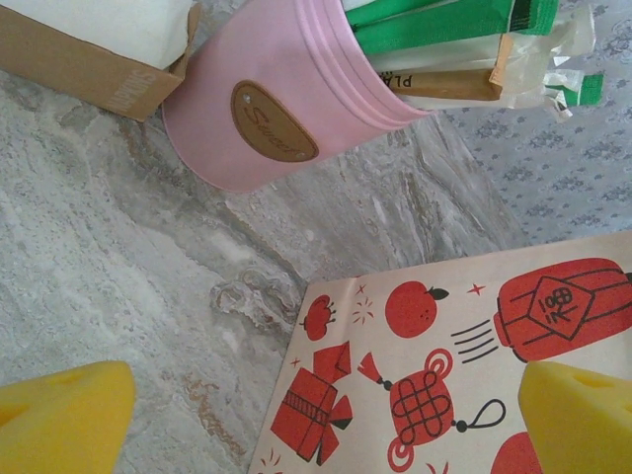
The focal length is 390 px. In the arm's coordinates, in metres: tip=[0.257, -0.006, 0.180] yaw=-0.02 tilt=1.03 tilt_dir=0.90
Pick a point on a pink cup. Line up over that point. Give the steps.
Pink cup: pixel (281, 93)
Going straight down, the gripper lands at: (103, 367)
Gap right in the image ≈ 0.028 m
Gap up in the image ≈ 0.131 m
Image right, in the arm's axes = (cos(yaw), sin(yaw)) = (cos(-0.02), sin(-0.02)) = (1.000, -0.020)
Image up, in the arm's axes = (-sin(yaw), cos(yaw)) = (0.020, 1.000)
Move = gap right · image right + gap up · image up = 0.028 · (1.000, -0.020) + 0.131 · (0.020, 1.000) = (0.031, 0.130) m
New position = tip + move = (0.257, -0.006) + (0.031, 0.130) = (0.288, 0.124) m
Distance to move = √(0.031² + 0.130²) = 0.134 m
Already lined up (within 0.02 m)? 0.134 ≥ 0.02, so no
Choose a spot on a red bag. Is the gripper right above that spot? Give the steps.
Red bag: pixel (558, 308)
Going straight down, the gripper lands at: (103, 367)
Gap right in the image ≈ 0.138 m
Gap up in the image ≈ 0.029 m
Image right, in the arm's axes = (cos(yaw), sin(yaw)) = (cos(-0.02), sin(-0.02)) = (1.000, -0.020)
Image up, in the arm's axes = (-sin(yaw), cos(yaw)) = (0.020, 1.000)
Move = gap right · image right + gap up · image up = 0.138 · (1.000, -0.020) + 0.029 · (0.020, 1.000) = (0.139, 0.026) m
New position = tip + move = (0.257, -0.006) + (0.139, 0.026) = (0.396, 0.020) m
Distance to move = √(0.139² + 0.026²) = 0.141 m
Lined up (within 0.02 m)? 0.141 ≥ 0.02, so no
